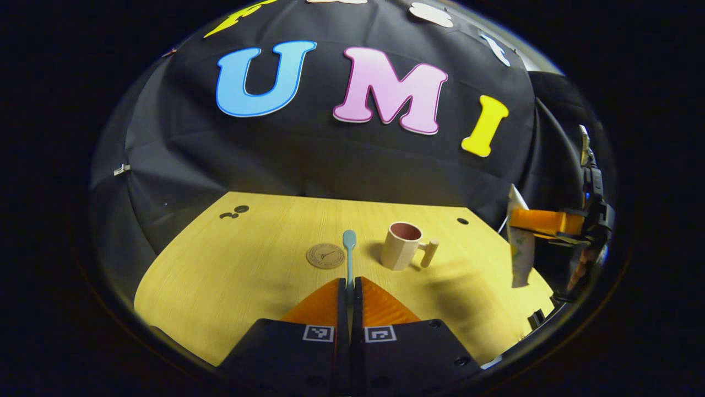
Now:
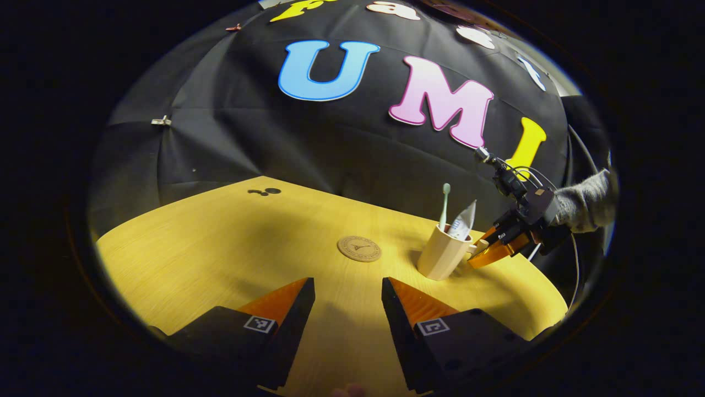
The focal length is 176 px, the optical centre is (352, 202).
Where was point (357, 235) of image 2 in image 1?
[322, 242]
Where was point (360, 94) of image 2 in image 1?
[301, 100]
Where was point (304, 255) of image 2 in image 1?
[282, 273]
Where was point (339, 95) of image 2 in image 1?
[279, 105]
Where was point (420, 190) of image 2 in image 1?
[378, 180]
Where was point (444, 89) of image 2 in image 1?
[391, 78]
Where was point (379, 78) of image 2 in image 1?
[318, 78]
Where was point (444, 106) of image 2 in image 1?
[392, 96]
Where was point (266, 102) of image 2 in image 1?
[211, 123]
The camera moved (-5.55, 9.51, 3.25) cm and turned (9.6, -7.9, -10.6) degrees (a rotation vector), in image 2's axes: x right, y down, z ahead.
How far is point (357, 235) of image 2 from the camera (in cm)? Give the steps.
Match in image 1: (322, 242)
Lens distortion: too large to triangulate
Estimated depth ≈ 40.1 cm
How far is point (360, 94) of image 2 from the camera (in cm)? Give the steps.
Match in image 1: (301, 100)
Lens distortion: too large to triangulate
Estimated depth ≈ 45.1 cm
